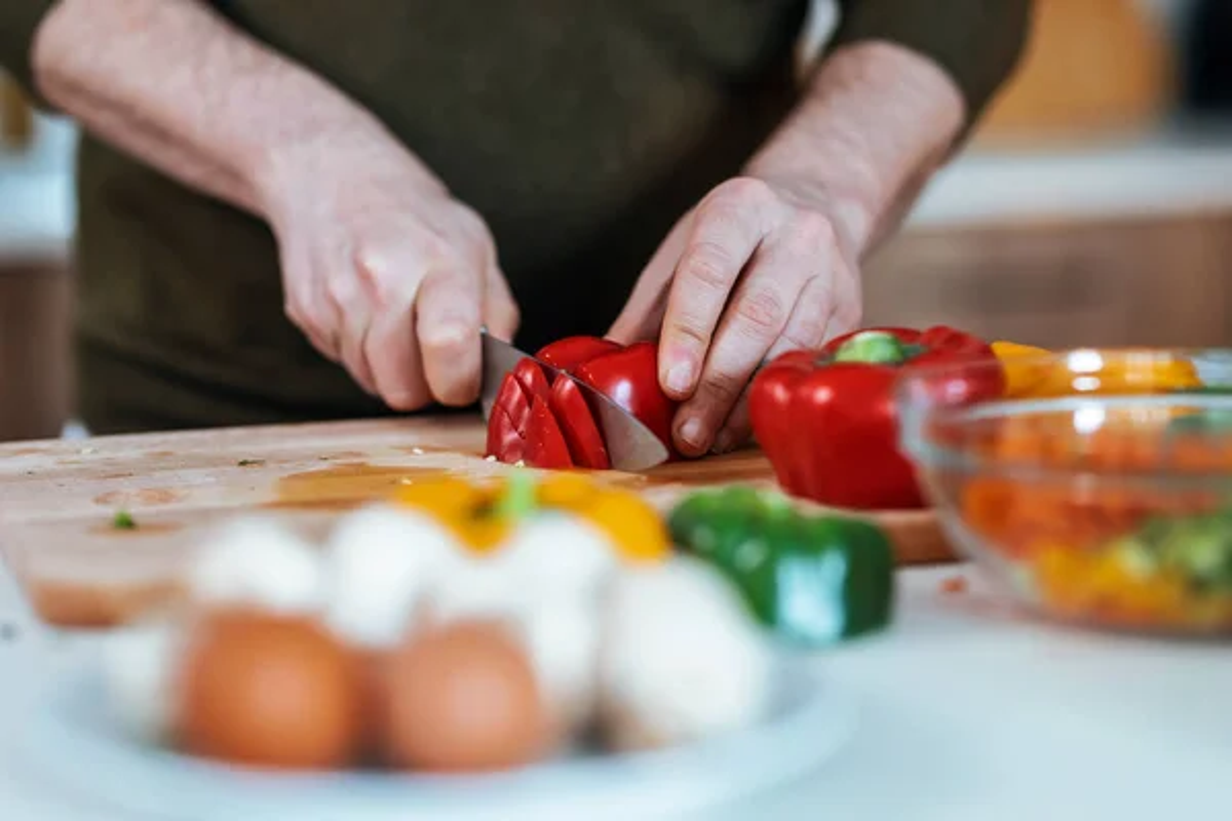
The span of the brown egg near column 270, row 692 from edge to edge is 48 mm.
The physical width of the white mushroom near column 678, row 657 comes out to 49 mm.
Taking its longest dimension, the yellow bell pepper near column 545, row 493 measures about 83 mm.
